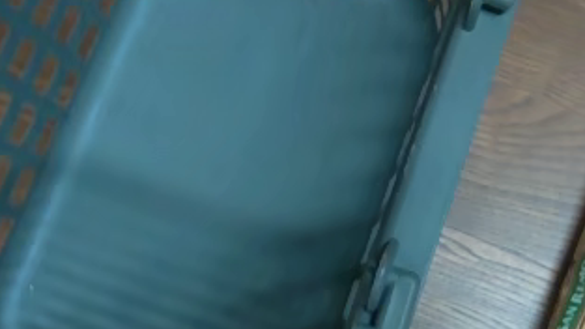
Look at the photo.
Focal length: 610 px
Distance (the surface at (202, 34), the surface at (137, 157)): 10.3 cm.
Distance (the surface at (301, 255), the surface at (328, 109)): 10.8 cm.
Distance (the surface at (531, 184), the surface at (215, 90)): 24.6 cm.
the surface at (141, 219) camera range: 45.5 cm.
